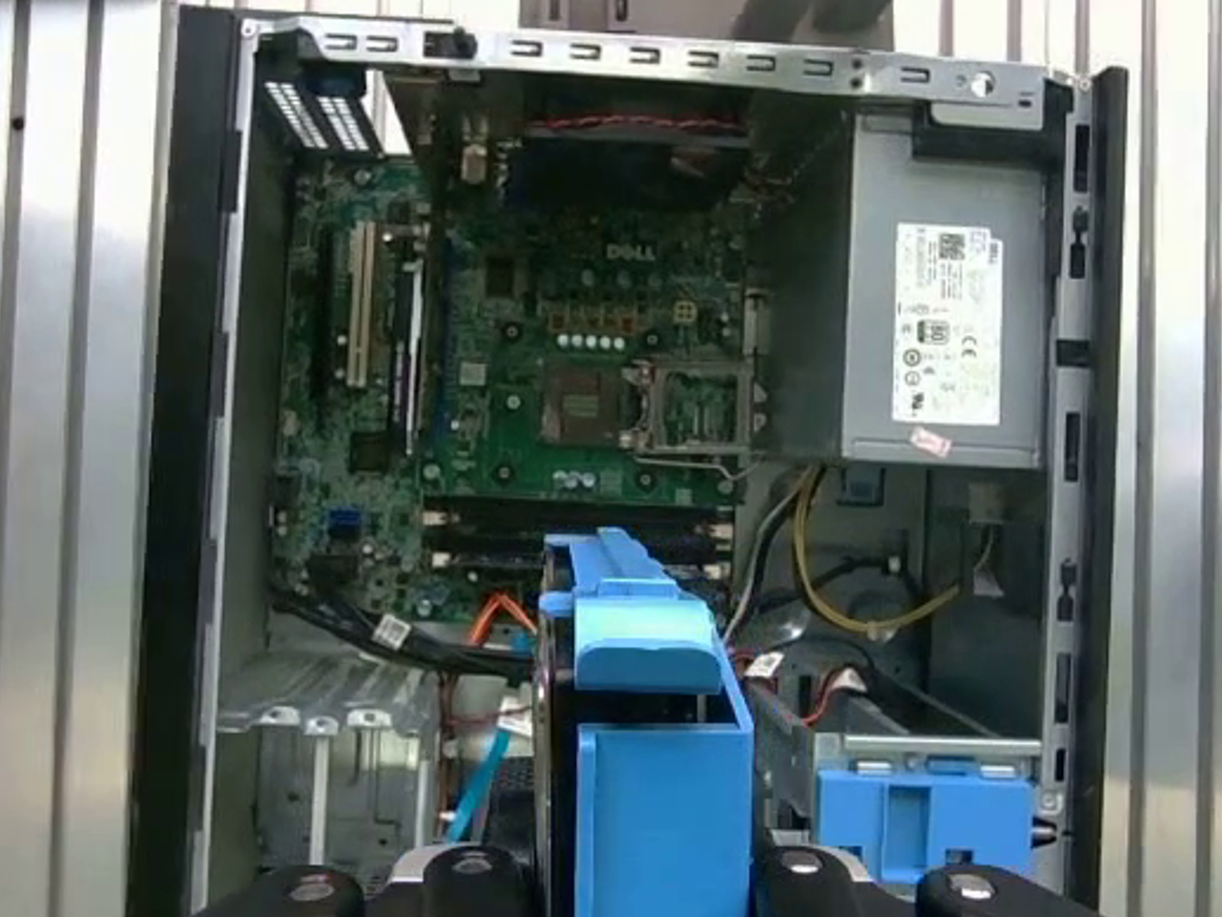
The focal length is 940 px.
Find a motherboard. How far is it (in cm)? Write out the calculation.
Pixel: (509, 376)
Edges: (283, 382), (753, 411)
Apparent size = sqrt((753 - 283)**2 + (411 - 382)**2) = 471 px
Physical size ~ 24.5 cm
Depth = focal length * physical size / apparent size = 940 * 24.5 / 471 = 48.9 cm
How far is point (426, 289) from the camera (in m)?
0.430
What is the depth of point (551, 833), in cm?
11.1
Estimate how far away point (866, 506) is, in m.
0.515
